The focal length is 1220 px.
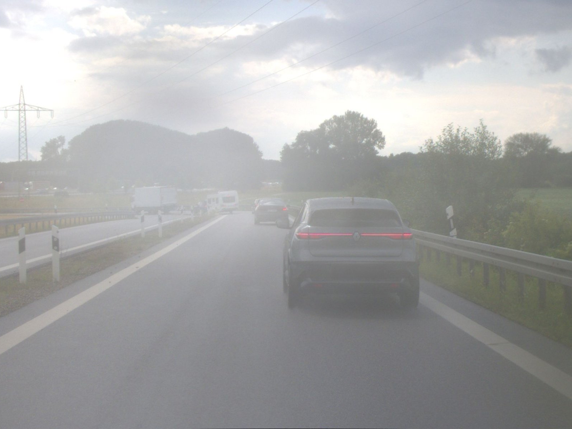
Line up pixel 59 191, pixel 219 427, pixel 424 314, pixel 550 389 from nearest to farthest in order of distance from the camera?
pixel 219 427, pixel 550 389, pixel 424 314, pixel 59 191

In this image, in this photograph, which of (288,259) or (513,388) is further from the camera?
(288,259)

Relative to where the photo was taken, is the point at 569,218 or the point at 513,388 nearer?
the point at 513,388

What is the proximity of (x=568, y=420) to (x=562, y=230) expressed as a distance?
69.6 ft

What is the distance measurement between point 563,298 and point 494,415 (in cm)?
909

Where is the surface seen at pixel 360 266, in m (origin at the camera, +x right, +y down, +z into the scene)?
(0.92, 0.64, 15.20)

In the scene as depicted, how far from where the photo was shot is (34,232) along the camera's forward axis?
22699 millimetres

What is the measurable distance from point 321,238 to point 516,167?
24.8 metres

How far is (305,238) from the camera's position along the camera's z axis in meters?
15.3

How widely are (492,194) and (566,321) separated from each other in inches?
889

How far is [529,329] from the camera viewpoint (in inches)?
570

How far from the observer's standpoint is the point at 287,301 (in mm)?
15134

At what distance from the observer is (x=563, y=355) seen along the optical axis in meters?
12.0

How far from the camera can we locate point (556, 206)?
32319 millimetres

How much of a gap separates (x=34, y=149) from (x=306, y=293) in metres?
9.07

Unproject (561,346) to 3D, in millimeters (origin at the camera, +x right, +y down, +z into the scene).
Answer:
(2859, 1365, 12717)

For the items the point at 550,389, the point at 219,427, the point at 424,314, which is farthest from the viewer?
the point at 424,314

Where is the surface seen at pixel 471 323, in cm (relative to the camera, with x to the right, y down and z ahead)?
(225, 131, 1487)

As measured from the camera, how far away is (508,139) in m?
39.2

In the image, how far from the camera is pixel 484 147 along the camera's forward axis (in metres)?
39.9

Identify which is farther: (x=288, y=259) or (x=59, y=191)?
(x=59, y=191)

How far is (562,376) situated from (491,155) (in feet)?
94.0

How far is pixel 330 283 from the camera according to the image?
1514 cm
